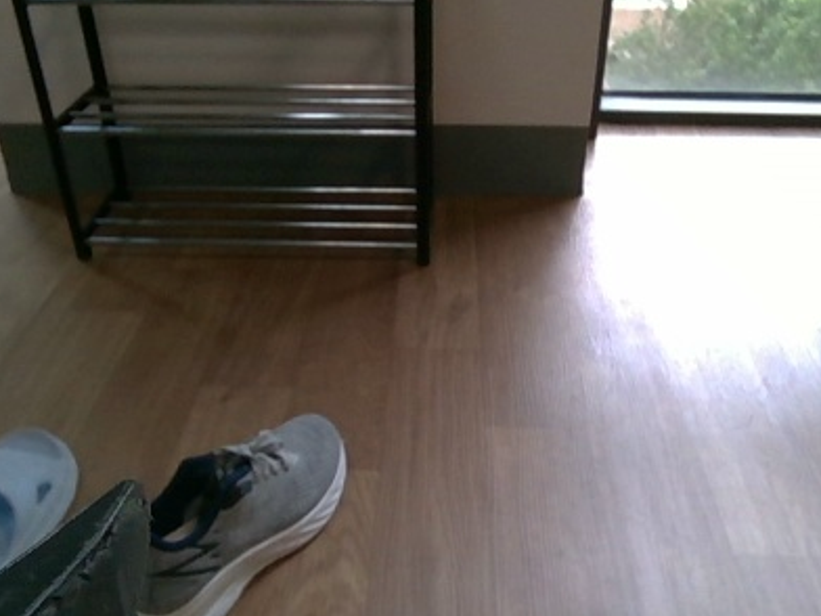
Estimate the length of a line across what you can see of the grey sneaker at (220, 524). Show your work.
Actual span: about 10.2 cm
Opposite edges: (175, 475), (261, 569)
Apparent span = sqrt((261 - 175)^2 + (569 - 475)^2) = 127 px
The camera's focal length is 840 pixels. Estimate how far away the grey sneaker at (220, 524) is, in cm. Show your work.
Depth = focal length * actual span / apparent span = 840 * 10.2 / 127 = 67.5 cm
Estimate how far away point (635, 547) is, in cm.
72.7
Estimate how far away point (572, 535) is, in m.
0.738
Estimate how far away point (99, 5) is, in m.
1.156
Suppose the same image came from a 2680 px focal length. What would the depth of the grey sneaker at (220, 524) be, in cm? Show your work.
Depth = focal length * actual span / apparent span = 2680 * 10.2 / 127 = 215.2 cm
